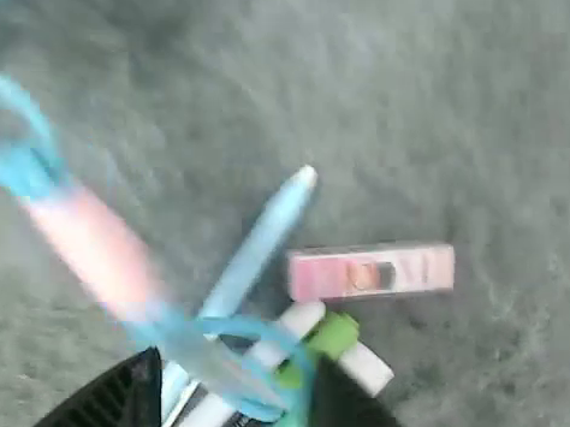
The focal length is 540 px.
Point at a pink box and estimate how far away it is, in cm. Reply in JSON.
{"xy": [378, 270], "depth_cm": 19.4}
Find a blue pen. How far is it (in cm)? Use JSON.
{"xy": [284, 209], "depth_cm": 19.6}
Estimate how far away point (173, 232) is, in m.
0.20
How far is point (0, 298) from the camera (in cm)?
19.4
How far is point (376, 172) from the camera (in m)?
0.20
